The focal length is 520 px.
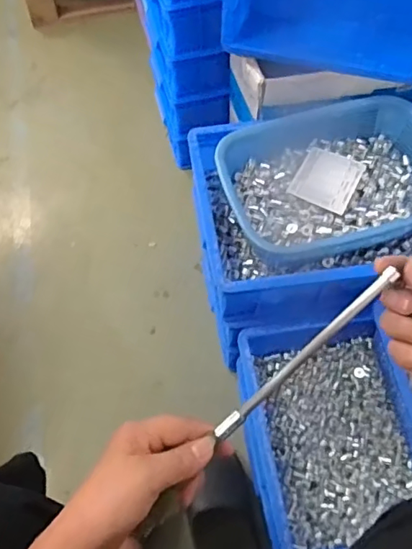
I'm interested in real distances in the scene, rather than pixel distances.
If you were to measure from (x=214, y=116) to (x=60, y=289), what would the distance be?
480 mm

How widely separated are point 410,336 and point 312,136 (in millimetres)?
551

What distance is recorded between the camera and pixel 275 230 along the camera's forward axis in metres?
0.777

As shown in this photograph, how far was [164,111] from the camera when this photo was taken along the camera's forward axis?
114.6cm

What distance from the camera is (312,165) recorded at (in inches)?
32.33

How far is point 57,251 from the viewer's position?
111.4cm

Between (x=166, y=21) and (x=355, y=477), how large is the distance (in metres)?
0.797

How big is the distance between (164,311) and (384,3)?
656 millimetres

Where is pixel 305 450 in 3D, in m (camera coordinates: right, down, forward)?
(0.140, 0.249, 0.780)

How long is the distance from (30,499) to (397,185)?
67.7 cm

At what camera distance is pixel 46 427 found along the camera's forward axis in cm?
93.8

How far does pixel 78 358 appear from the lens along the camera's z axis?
1.002 m

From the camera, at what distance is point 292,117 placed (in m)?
0.839

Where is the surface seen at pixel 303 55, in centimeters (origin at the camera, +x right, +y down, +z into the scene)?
(16.3, -37.2, 85.6)

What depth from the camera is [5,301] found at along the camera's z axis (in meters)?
1.054

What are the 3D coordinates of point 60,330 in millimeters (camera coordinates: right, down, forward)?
(-289, 107, 1024)

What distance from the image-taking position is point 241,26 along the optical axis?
2.737 ft

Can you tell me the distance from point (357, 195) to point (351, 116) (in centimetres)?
15.2
